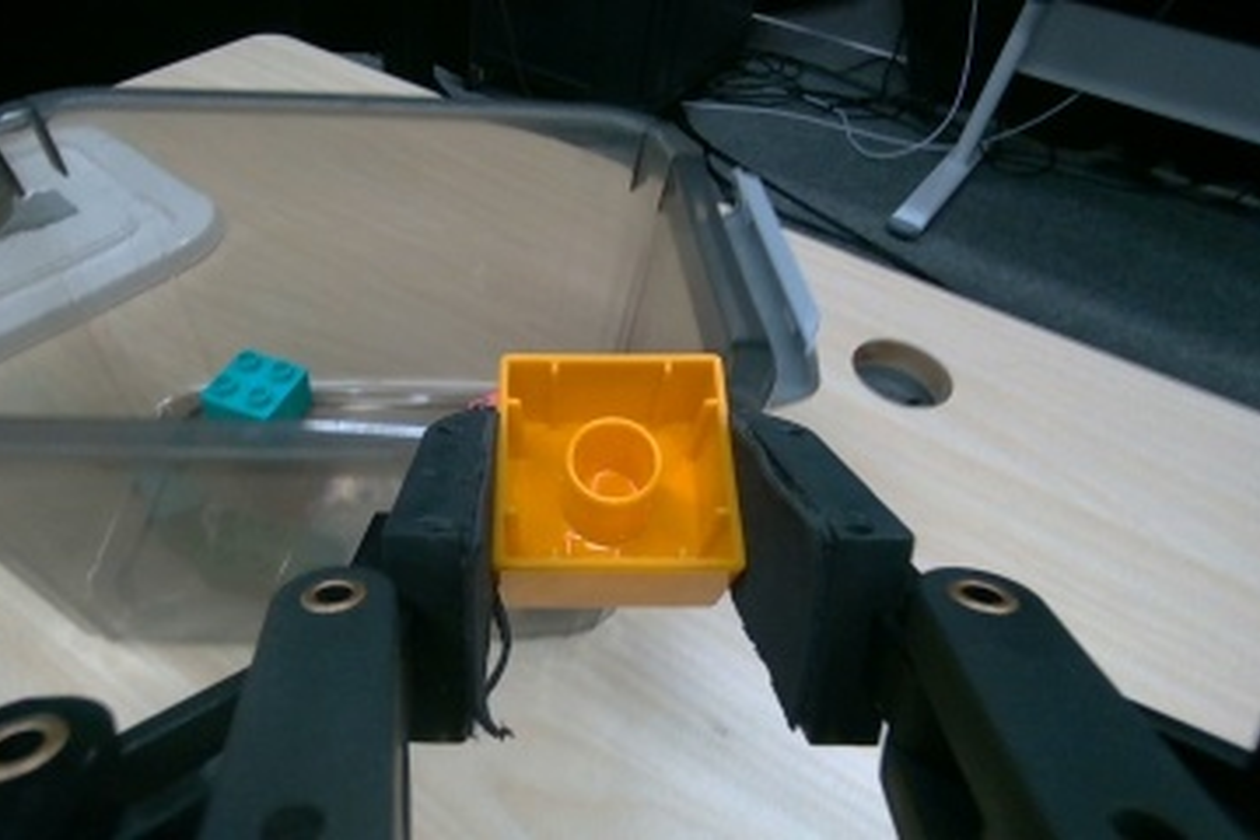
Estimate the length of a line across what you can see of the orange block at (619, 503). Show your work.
True span ≈ 3.6 cm
Edge pixels: (619, 355), (619, 603)
Span in the image = 603 − 355 = 248 px
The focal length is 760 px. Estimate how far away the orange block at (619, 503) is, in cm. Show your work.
Distance from the camera = focal length × true span ÷ span in the image = 760 × 3.6 ÷ 248 = 11.0 cm
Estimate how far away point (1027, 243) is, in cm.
164.9
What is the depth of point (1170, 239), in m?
1.698
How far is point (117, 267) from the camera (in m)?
0.289
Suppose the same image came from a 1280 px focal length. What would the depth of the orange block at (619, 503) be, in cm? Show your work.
Distance from the camera = focal length × true span ÷ span in the image = 1280 × 3.6 ÷ 248 = 18.6 cm
